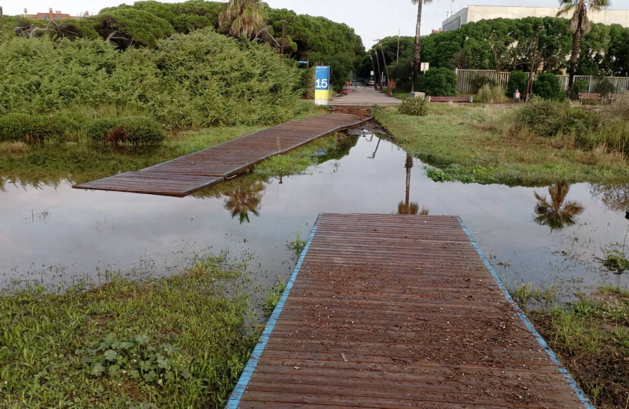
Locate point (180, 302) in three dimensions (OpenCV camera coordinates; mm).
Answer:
(-1419, 1036, 5172)

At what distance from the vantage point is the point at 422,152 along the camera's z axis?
1474cm

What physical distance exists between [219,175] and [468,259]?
19.9 feet

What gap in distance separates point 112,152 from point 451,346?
12.2m

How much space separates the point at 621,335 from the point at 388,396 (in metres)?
2.70

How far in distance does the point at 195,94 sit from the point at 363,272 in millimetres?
15231

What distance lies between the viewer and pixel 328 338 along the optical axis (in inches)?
165

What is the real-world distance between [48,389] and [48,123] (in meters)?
13.4

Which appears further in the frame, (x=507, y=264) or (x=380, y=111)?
(x=380, y=111)

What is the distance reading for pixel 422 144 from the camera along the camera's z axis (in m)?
15.7

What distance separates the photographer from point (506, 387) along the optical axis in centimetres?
351

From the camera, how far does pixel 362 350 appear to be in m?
4.00

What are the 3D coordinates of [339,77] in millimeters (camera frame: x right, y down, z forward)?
(1956, -10093, 38844)

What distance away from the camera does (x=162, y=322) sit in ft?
15.4

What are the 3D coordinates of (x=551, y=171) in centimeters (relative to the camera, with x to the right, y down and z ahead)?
(578, -81, 1191)

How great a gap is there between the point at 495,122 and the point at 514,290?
14.5 metres

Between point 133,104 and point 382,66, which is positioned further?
point 382,66

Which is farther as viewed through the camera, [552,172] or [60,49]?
[60,49]

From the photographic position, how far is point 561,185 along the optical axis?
11016 millimetres

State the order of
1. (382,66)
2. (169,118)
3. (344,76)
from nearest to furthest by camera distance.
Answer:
(169,118), (344,76), (382,66)

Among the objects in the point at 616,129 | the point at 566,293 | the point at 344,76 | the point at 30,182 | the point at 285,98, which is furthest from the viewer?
the point at 344,76

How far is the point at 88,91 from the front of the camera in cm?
1716

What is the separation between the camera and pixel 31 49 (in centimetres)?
1864
